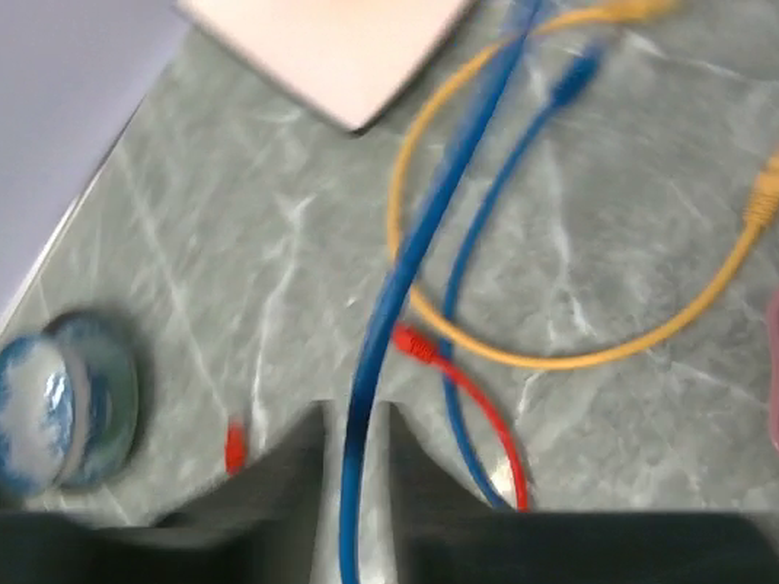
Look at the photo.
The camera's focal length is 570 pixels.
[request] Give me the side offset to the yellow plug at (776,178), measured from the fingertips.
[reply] From here, 18.2 cm to the right.
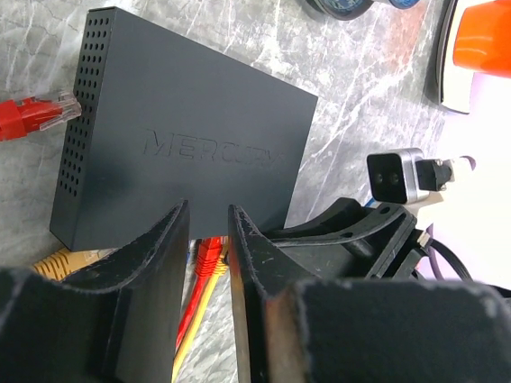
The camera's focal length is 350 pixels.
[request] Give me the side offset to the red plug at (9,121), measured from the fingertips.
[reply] From here, 7.0 cm to the left.
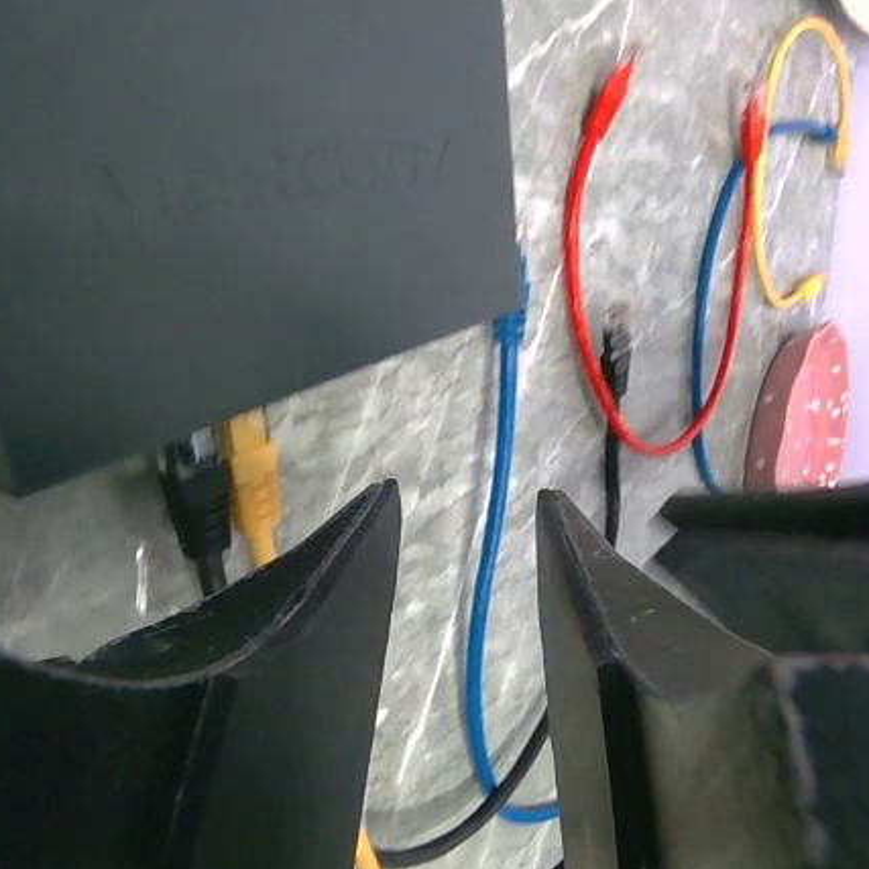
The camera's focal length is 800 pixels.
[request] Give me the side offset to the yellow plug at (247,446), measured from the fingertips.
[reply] From here, 5.4 cm to the left.
